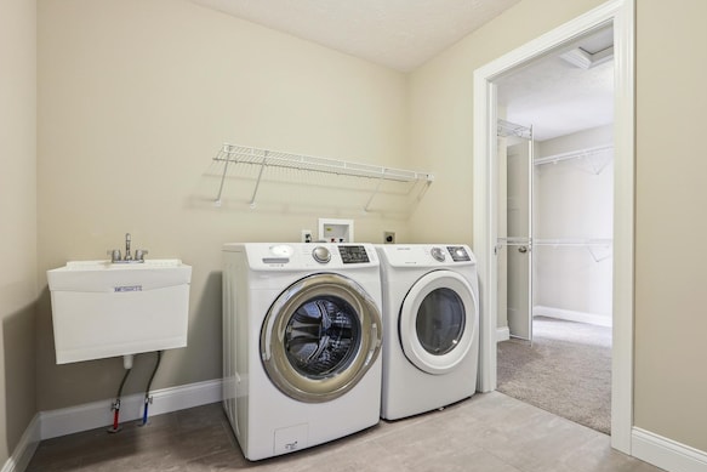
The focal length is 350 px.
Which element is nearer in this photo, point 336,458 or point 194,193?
point 336,458

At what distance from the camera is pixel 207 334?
2.10 m

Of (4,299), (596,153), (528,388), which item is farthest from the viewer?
(596,153)

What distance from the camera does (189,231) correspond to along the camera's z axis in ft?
6.70

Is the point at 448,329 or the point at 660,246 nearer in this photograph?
the point at 660,246

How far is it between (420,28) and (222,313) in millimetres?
2151

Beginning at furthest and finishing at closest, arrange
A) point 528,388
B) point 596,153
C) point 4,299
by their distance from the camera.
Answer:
point 596,153 → point 528,388 → point 4,299

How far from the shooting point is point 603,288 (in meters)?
3.97

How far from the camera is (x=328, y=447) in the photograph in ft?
5.22

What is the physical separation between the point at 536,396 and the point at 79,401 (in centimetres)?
248

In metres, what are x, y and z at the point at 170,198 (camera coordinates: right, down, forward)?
(-1.01, -0.21, 2.00)

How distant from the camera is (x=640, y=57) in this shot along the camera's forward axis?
1.45m

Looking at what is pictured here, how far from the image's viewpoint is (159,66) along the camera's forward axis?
1.99 m

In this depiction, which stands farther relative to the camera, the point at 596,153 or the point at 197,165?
the point at 596,153

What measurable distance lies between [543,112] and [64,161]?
402cm

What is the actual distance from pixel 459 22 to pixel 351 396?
2.26 meters

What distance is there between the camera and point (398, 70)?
2.87 m

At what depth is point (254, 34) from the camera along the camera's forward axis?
2255 mm

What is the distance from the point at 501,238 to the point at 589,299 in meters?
1.69

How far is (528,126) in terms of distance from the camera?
3.72 meters

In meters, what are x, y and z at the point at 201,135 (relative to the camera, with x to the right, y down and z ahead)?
(-0.87, -0.58, 2.08)

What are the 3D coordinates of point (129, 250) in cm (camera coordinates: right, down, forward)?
(-113, 7, 183)

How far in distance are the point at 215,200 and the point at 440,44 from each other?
1846mm
